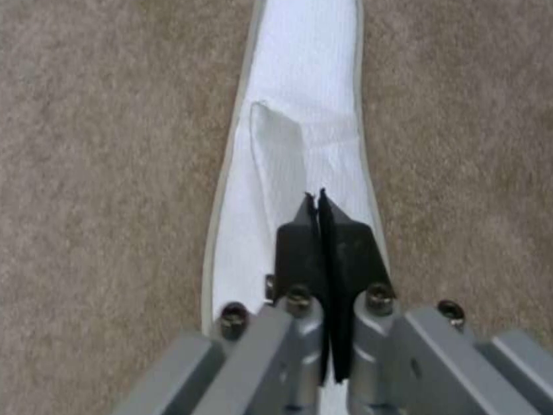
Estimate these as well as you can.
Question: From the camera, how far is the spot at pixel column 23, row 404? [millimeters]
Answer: ~183 mm

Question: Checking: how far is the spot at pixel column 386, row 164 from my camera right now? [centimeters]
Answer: ~23.1 cm

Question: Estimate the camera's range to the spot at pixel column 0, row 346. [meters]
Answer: ~0.193 m

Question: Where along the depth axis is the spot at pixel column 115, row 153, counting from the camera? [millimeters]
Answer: ~235 mm

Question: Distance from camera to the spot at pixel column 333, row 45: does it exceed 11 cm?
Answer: Yes

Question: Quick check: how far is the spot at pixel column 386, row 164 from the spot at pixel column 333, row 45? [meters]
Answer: ~0.075 m

